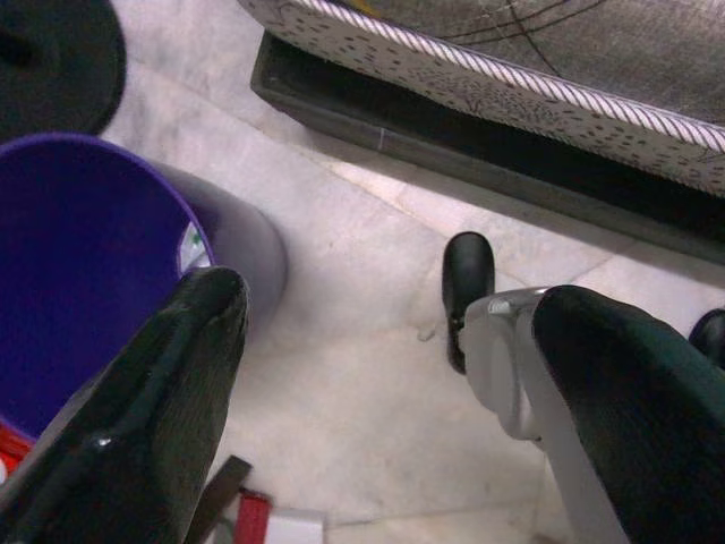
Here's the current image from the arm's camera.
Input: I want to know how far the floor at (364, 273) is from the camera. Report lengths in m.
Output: 0.645
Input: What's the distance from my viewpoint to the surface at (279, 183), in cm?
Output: 64.3
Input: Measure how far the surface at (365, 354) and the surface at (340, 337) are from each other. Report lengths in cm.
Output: 4.4
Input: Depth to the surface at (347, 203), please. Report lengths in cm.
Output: 63.4
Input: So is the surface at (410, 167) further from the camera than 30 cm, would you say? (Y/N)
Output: Y
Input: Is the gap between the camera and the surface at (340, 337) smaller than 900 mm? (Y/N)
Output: Y
